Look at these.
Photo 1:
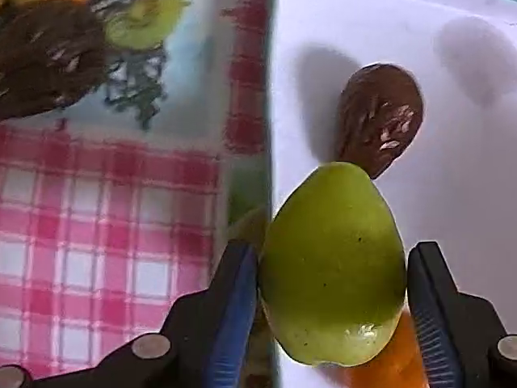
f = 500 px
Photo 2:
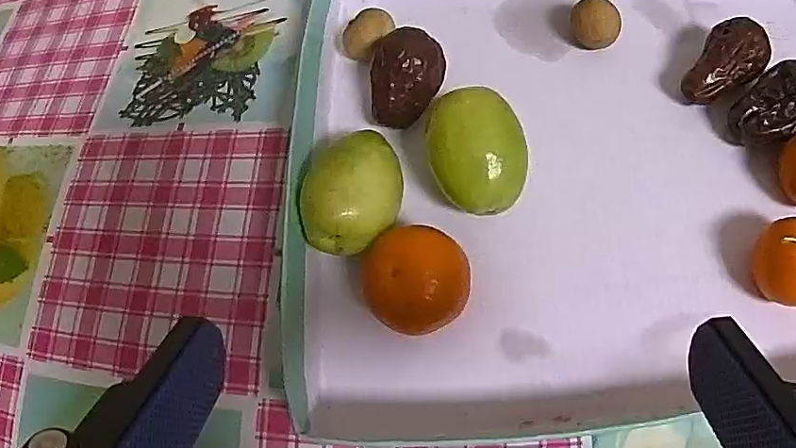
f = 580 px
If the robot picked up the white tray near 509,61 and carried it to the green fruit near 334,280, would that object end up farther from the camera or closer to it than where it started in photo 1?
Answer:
closer
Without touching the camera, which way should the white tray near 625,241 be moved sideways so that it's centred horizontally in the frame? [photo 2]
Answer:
left
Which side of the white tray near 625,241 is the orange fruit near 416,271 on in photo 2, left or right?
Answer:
left
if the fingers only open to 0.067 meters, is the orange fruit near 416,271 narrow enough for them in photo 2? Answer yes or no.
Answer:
yes
